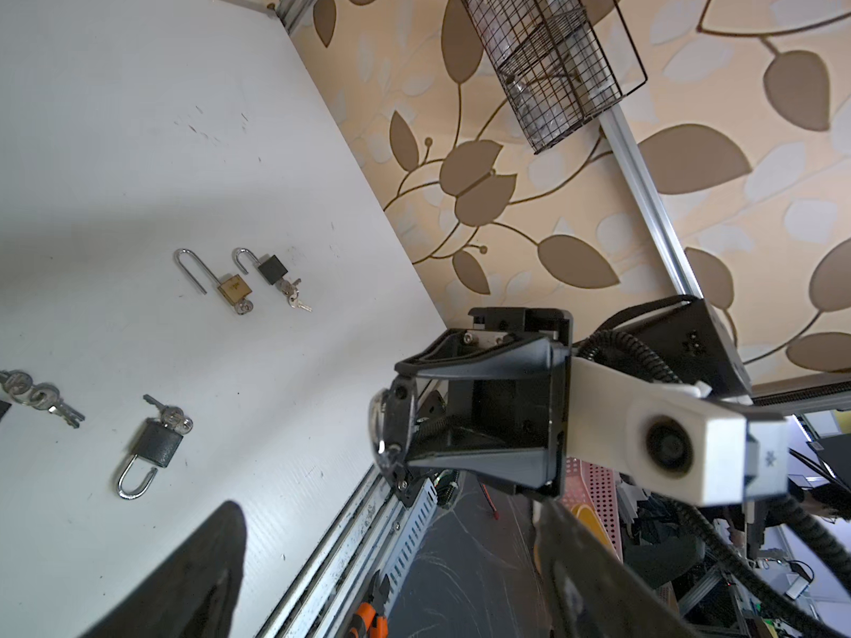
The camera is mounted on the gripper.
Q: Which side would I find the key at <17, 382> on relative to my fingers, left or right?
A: Left
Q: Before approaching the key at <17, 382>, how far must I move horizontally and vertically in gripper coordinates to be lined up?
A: 0.286 m left and 0.074 m down
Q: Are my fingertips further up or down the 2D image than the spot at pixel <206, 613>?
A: Up
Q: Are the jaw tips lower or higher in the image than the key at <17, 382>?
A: Lower
